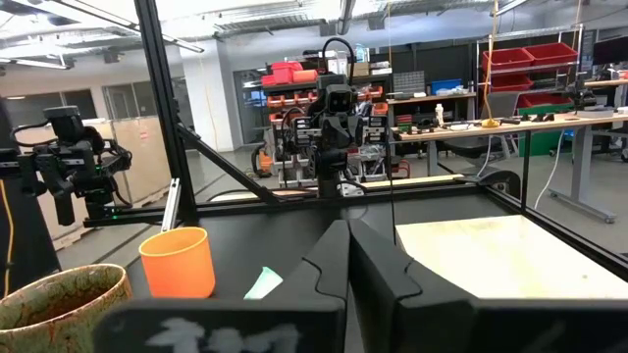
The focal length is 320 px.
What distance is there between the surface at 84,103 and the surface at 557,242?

Approximately 19.1 ft

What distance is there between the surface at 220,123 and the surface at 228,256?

Approximately 16.3 ft

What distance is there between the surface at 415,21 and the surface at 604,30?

Approximately 7.5 ft

